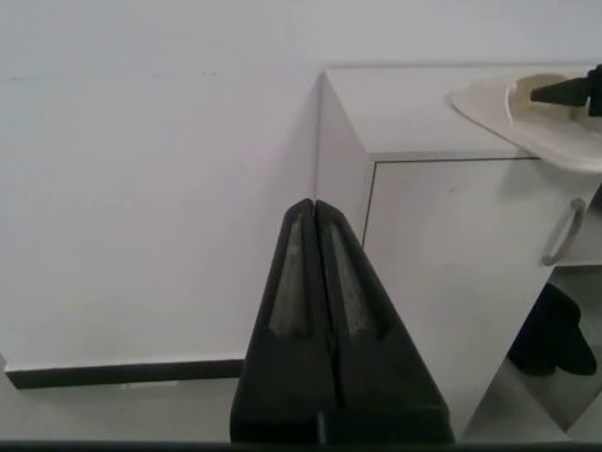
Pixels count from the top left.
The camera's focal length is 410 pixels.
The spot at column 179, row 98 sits 602 millimeters from the camera.
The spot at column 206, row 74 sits 588 millimeters from the camera.
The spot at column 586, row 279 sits 790 millimeters from the camera.
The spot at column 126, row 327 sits 884 millimeters from the camera.
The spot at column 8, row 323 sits 834 millimeters from the camera.
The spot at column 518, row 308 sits 568 millimeters from the camera.
